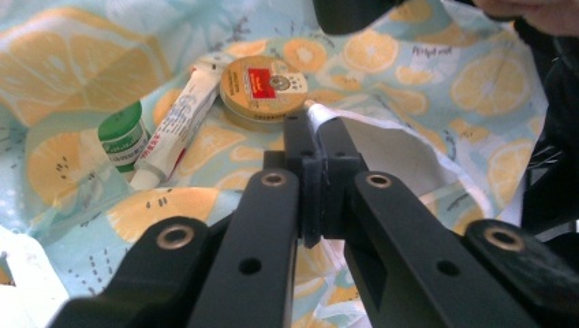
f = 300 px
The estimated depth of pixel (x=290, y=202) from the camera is 7.2 centimetres.
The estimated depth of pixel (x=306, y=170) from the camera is 8.8 centimetres.
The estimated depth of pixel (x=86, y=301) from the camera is 4.5 centimetres.
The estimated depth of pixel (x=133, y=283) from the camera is 5.2 centimetres.
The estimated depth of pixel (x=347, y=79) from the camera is 29.3 centimetres.
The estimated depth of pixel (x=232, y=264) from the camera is 5.4 centimetres.
